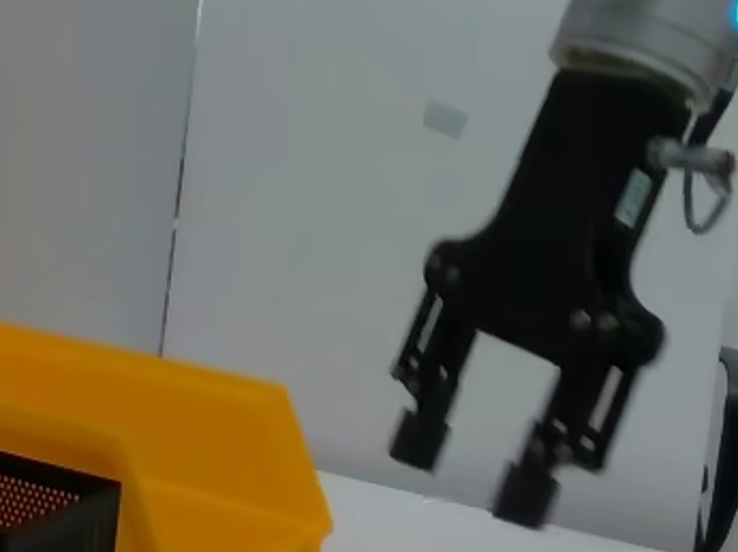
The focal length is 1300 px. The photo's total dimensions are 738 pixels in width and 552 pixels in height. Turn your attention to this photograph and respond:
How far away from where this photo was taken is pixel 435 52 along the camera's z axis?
0.92 meters

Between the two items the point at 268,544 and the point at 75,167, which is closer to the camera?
the point at 268,544

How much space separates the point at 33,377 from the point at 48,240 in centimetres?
15.4

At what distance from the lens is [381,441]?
95.6 cm

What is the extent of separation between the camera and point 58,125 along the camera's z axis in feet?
2.62

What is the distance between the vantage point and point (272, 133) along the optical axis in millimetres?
952

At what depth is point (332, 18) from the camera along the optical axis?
933mm

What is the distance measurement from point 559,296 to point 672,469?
18.94 inches

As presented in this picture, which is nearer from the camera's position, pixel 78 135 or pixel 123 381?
pixel 123 381

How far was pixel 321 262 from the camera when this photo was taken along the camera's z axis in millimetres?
954

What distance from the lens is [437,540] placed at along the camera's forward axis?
823 mm

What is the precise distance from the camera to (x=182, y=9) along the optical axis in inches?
36.68

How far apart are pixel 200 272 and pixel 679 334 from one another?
345 millimetres

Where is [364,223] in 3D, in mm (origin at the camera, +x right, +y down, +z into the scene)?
(-3, -38, 944)

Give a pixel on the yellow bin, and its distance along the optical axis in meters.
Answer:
(97, 428), 0.507 meters

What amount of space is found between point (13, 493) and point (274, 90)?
1.677 feet

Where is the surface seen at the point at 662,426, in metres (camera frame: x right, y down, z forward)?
(0.197, 0.101, 0.912)

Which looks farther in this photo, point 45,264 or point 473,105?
point 473,105
